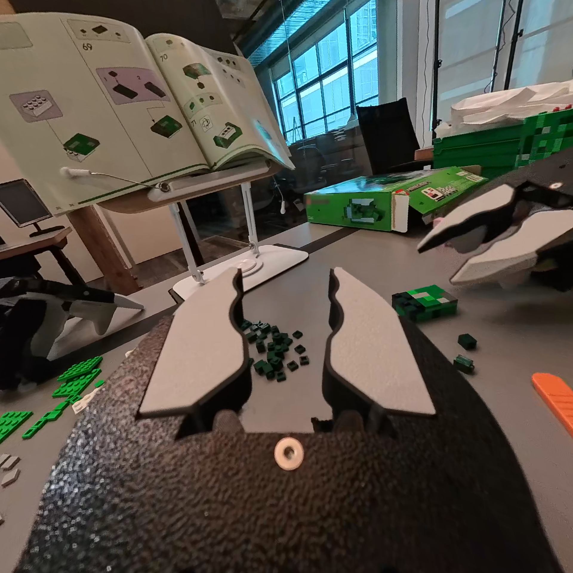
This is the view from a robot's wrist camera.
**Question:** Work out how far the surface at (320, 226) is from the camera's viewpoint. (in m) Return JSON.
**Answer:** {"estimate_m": 0.611}

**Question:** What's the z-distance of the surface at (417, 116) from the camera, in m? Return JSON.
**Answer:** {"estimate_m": 3.633}

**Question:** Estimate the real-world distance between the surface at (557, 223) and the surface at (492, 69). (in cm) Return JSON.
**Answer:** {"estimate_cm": 450.3}

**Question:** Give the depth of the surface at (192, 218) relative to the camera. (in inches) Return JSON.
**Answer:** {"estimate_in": 143.5}

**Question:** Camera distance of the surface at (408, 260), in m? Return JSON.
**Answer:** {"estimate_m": 0.353}

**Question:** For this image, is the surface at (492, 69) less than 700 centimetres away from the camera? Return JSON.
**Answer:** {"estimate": true}

